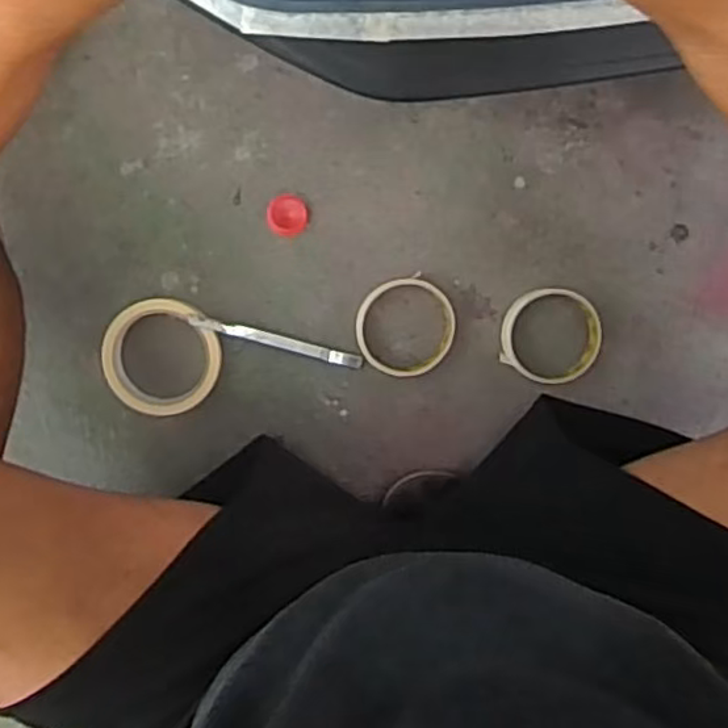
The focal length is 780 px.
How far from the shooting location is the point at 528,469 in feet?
2.067

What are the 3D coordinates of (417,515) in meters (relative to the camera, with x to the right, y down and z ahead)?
(0.046, 0.132, 0.677)

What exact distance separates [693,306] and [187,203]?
470 millimetres

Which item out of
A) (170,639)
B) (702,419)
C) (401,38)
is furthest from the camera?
(702,419)

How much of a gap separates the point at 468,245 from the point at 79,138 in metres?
0.344

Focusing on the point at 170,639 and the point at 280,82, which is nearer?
the point at 170,639

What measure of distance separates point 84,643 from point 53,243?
1.131ft

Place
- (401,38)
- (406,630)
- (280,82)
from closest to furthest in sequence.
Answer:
(406,630) → (401,38) → (280,82)

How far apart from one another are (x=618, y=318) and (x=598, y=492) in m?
0.195

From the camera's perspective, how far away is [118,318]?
66.4 cm

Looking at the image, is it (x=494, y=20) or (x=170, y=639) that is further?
(x=170, y=639)

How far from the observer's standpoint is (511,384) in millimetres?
709

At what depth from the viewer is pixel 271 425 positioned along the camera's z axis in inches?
27.92

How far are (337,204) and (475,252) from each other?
0.130 meters

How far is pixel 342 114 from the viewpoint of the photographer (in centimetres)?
67.0

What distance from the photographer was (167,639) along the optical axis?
600 millimetres

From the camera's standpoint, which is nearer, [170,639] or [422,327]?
[170,639]

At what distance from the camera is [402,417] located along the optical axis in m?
0.709

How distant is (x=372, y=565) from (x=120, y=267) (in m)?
0.349

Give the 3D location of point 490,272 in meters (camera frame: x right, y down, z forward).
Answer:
(0.114, -0.082, 0.702)

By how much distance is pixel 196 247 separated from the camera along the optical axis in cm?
67.8

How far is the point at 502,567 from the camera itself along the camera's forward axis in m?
0.482

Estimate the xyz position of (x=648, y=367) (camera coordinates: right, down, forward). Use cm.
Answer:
(26.7, 0.3, 73.1)
